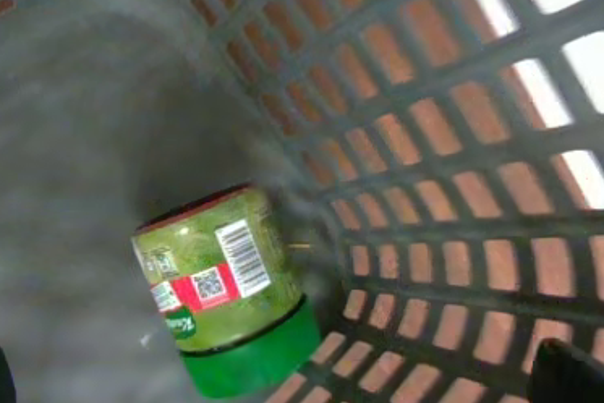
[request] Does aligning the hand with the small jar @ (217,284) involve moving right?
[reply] no
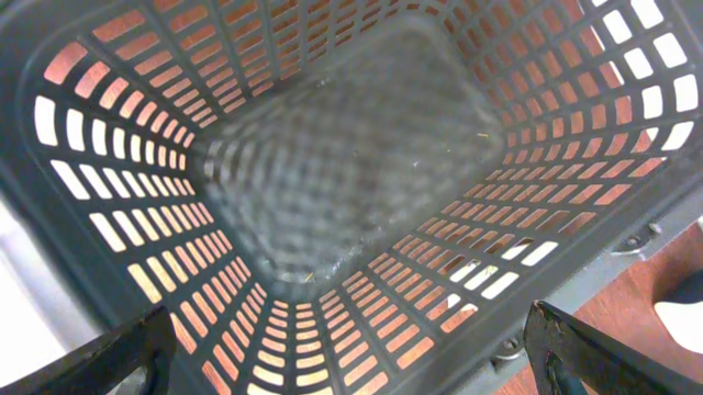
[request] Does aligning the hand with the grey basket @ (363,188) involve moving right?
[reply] yes
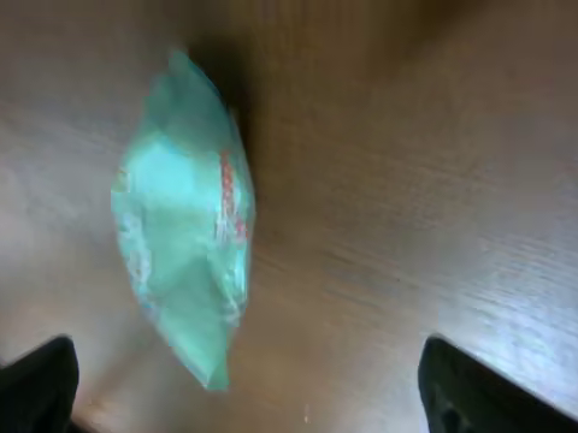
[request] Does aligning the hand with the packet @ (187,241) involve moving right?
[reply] no
